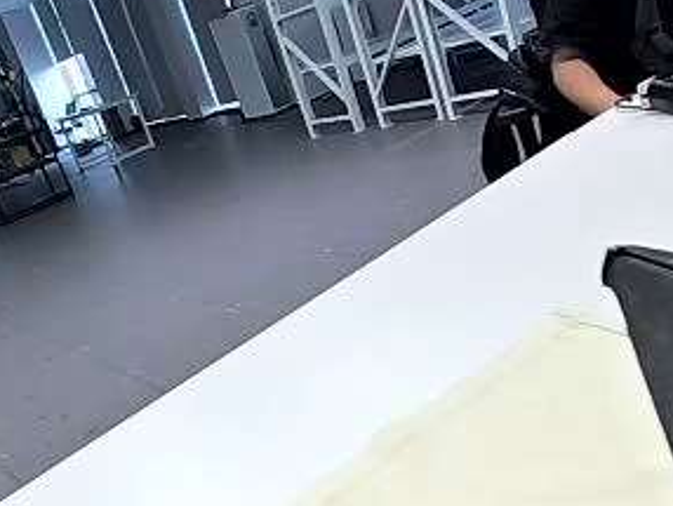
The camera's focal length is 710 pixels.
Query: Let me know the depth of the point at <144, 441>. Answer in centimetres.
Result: 54 centimetres.
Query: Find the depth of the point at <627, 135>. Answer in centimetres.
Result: 95 centimetres.
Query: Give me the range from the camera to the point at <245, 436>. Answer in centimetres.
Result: 51 centimetres.
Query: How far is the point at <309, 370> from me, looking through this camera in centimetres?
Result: 58 centimetres.
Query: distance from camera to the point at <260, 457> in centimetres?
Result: 47 centimetres.
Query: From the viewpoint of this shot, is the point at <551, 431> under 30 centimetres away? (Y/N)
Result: N.
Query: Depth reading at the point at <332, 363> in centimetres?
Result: 58 centimetres.
